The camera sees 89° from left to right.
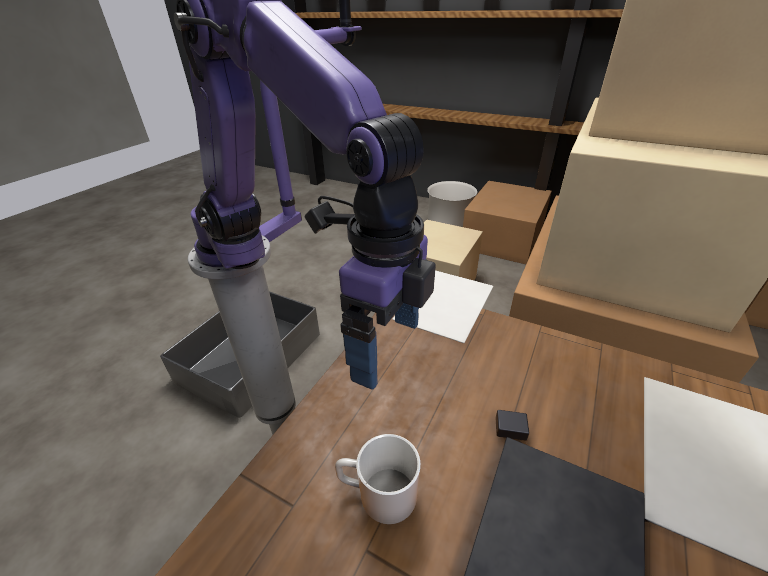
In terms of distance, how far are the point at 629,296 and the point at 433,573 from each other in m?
1.126

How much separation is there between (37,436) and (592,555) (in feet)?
6.592

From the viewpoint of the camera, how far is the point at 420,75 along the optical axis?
289.1cm

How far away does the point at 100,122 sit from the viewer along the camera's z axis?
4.444 meters

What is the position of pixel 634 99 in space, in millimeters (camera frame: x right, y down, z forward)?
(741, -558, 1159)

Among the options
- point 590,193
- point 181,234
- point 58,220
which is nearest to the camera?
point 590,193

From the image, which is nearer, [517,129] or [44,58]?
[517,129]

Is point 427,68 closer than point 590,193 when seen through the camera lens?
No

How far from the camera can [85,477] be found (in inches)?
56.92

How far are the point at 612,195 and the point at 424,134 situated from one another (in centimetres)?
220.7

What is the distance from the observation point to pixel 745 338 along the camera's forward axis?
119.0cm

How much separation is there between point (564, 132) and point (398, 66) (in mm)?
1321

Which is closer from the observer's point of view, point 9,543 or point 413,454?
point 413,454

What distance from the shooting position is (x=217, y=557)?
0.544 meters

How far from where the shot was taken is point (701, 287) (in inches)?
46.28

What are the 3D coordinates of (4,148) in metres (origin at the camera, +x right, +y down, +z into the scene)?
(-3.665, -1.347, 3.782)

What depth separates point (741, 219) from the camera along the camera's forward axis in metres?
1.041

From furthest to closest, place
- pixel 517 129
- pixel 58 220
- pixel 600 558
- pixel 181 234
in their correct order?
pixel 58 220 → pixel 181 234 → pixel 517 129 → pixel 600 558

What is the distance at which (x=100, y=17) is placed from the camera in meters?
4.183

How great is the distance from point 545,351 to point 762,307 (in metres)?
1.909

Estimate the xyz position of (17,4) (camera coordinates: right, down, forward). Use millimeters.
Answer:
(-3368, -2606, 3599)

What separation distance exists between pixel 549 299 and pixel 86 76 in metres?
5.267

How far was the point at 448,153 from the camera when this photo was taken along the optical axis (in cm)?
310.8
